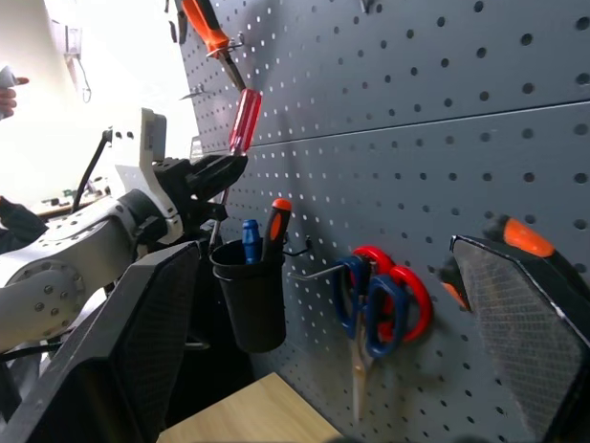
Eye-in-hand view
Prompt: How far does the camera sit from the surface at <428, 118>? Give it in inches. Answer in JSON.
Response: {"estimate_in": 10.0}

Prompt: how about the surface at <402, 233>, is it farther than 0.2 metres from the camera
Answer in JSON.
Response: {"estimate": true}

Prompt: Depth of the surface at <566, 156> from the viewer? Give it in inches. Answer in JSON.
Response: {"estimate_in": 7.6}

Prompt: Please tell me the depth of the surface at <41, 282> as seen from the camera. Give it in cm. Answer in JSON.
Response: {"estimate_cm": 24.5}

